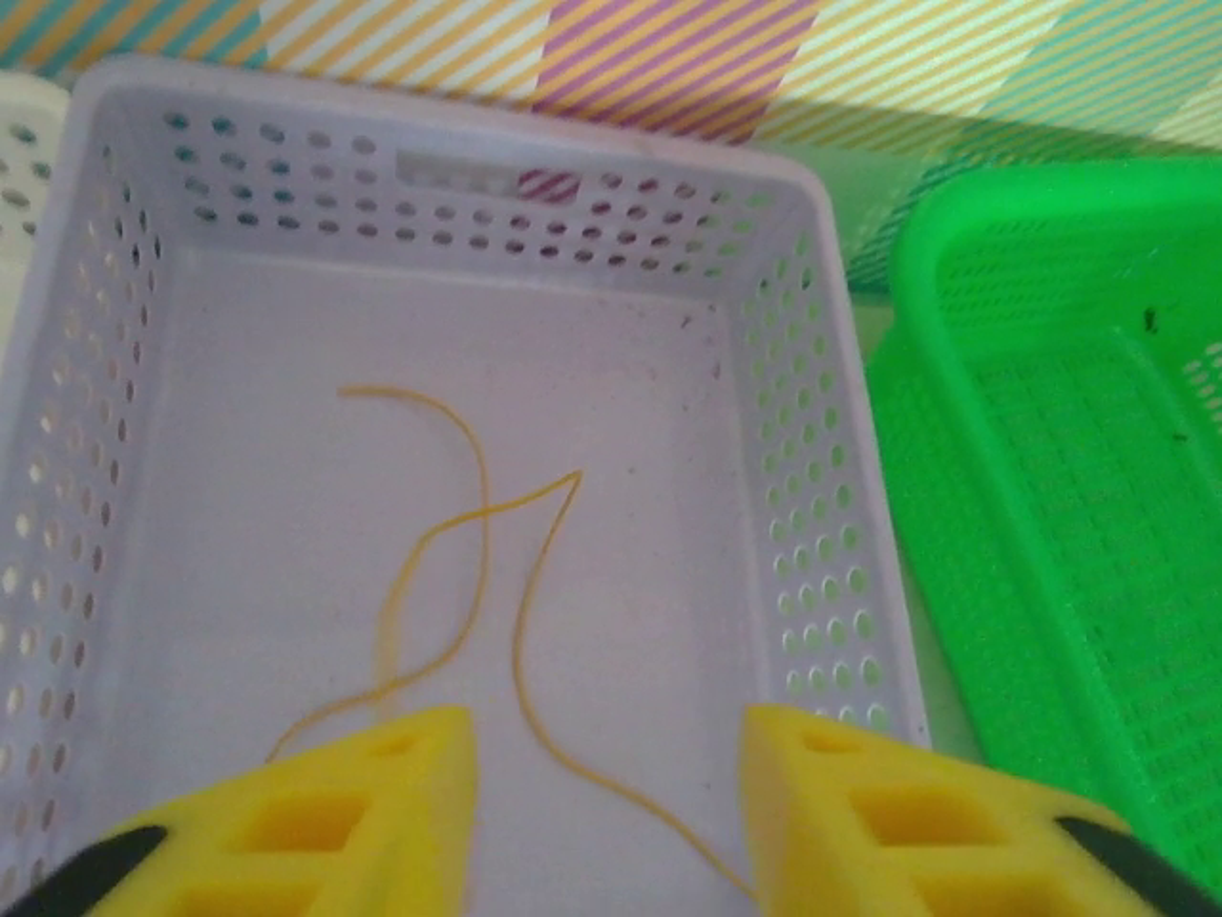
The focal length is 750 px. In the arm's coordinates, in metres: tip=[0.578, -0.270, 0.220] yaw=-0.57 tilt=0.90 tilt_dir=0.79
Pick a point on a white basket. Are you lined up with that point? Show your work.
White basket: at (625, 300)
Where the gripper would land if lowered vertically: (462, 777)
Offset right in the image ≈ 0.057 m
Offset up in the image ≈ 0.198 m
Image right, in the arm's axes = (cos(yaw), sin(yaw)) = (cos(-0.57), sin(-0.57)) = (0.842, -0.540)
Image up, in the arm's axes = (-sin(yaw), cos(yaw)) = (0.540, 0.842)
Move = offset right * image right + offset up * image up = 0.057 * (0.842, -0.540) + 0.198 * (0.540, 0.842) = (0.155, 0.136) m
New position = tip + move = (0.578, -0.270) + (0.155, 0.136) = (0.733, -0.134) m
Length of the move = sqrt(0.155^2 + 0.136^2) = 0.206 m
Lined up (within 0.02 m)? 0.206 >= 0.02, so no
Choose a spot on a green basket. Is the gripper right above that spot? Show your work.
Green basket: at (1045, 371)
Where the gripper would land if lowered vertically: (462, 777)
Offset right in the image ≈ 0.283 m
Offset up in the image ≈ 0.194 m
Image right, in the arm's axes = (cos(yaw), sin(yaw)) = (cos(-0.57), sin(-0.57)) = (0.842, -0.540)
Image up, in the arm's axes = (-sin(yaw), cos(yaw)) = (0.540, 0.842)
Move = offset right * image right + offset up * image up = 0.283 * (0.842, -0.540) + 0.194 * (0.540, 0.842) = (0.343, 0.011) m
New position = tip + move = (0.578, -0.270) + (0.343, 0.011) = (0.921, -0.259) m
Length of the move = sqrt(0.343^2 + 0.011^2) = 0.343 m
Lined up (within 0.02 m)? 0.343 >= 0.02, so no
